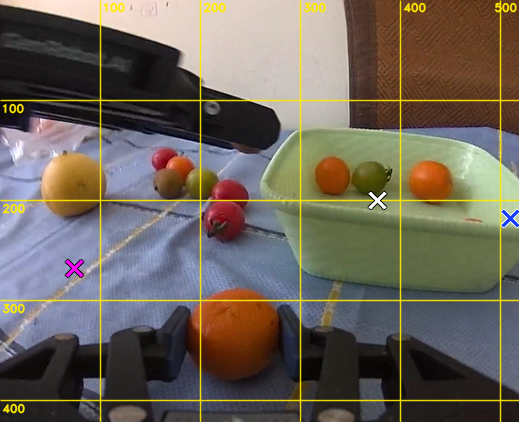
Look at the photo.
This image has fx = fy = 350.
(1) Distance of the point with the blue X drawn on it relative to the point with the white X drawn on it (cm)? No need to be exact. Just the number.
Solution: 12
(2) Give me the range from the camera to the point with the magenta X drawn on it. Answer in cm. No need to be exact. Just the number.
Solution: 23
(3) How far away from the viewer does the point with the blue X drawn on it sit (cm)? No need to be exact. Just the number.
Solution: 19
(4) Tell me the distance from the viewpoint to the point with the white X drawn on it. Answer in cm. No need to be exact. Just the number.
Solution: 29
